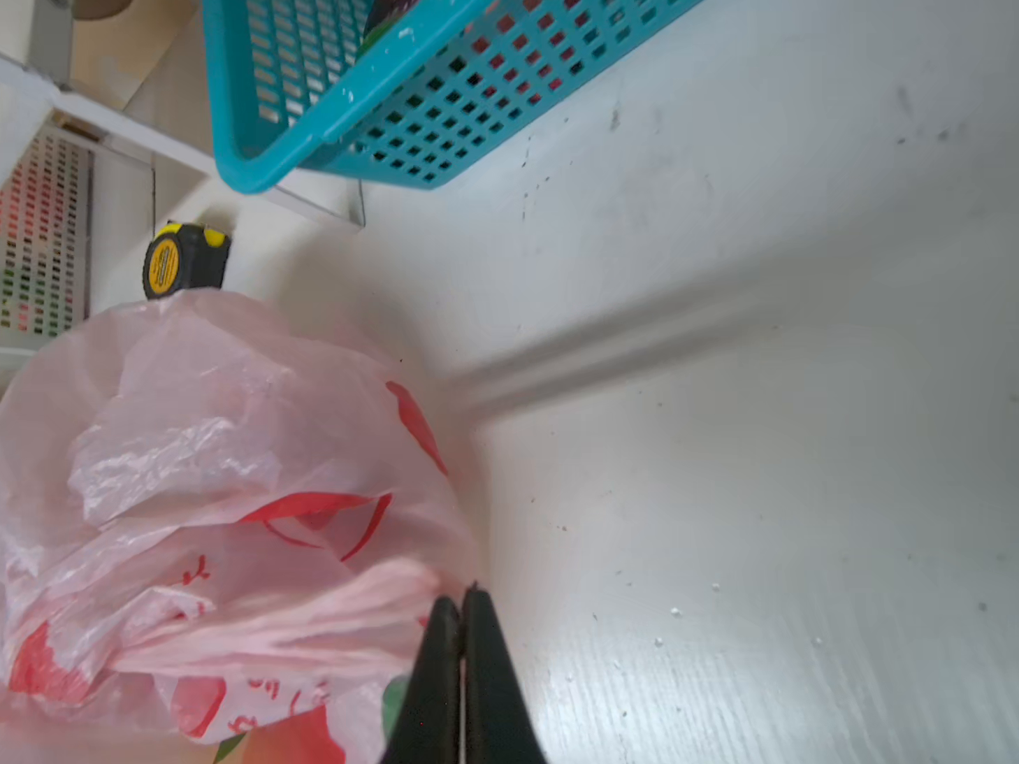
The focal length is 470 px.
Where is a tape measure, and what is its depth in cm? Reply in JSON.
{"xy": [188, 251], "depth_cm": 36.7}
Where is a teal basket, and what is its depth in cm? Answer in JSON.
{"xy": [537, 12], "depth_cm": 16.0}
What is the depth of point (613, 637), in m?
0.187
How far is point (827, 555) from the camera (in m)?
0.154
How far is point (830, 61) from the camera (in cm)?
17.0
